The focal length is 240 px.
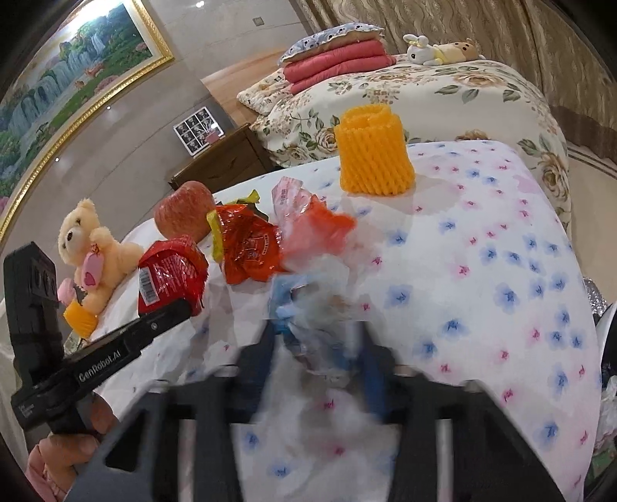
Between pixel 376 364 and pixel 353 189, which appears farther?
pixel 353 189

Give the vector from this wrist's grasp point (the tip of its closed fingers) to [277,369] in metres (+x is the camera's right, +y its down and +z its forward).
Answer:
(-0.023, 0.026, 0.003)

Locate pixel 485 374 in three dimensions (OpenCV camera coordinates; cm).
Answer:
(8.2, 5.2, 8.2)

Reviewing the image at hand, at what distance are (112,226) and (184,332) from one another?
1.52 metres

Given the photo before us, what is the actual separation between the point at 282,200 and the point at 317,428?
162mm

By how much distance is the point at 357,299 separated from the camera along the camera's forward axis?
5.63 inches

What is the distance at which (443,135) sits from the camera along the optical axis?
556mm

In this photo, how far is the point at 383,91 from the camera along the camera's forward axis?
24.75 inches

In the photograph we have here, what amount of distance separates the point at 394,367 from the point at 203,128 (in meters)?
1.53

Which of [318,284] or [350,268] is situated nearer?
[318,284]

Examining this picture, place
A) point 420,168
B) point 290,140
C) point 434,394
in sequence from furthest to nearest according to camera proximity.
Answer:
point 290,140 > point 420,168 > point 434,394

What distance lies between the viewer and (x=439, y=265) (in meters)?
0.13

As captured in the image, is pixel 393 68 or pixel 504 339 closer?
pixel 504 339

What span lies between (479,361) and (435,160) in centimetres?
19.7

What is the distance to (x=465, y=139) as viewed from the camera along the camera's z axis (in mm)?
508

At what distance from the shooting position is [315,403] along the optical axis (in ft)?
0.36

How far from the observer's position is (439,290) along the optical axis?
123mm

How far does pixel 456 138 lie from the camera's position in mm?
528

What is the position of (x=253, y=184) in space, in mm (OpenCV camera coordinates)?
(-93, -126, 348)

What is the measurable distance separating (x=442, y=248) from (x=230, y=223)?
160mm

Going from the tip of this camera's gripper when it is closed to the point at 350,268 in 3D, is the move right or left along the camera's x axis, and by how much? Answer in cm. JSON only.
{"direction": "right", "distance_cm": 2.4}

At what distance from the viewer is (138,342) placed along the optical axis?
0.11 m

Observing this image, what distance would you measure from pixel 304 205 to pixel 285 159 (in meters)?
1.17

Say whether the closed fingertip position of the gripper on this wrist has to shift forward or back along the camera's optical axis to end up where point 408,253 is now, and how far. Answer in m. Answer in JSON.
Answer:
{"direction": "forward", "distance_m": 0.019}

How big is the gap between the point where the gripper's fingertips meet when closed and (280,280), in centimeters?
3.4

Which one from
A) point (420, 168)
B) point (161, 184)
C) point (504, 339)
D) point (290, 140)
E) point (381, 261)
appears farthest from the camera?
point (161, 184)

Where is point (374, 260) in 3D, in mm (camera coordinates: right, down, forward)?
(41, -3, 158)
